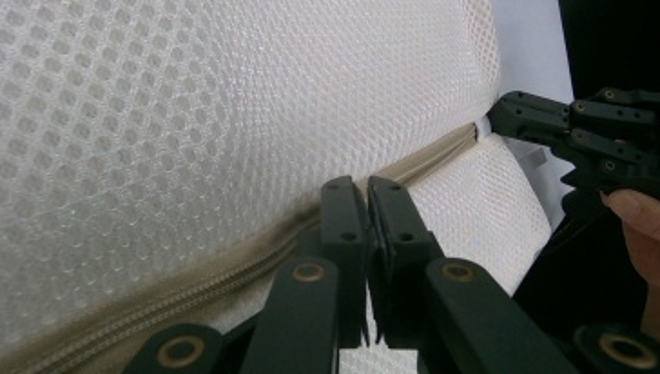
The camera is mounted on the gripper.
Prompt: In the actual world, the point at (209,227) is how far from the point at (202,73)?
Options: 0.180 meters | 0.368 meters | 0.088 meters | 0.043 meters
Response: 0.043 meters

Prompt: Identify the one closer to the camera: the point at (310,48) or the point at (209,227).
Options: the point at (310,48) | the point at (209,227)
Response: the point at (209,227)

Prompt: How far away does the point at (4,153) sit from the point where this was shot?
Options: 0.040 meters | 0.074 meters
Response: 0.074 meters

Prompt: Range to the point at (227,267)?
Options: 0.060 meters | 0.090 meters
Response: 0.090 meters

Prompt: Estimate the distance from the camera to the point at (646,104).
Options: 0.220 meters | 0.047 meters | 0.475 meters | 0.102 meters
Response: 0.220 meters

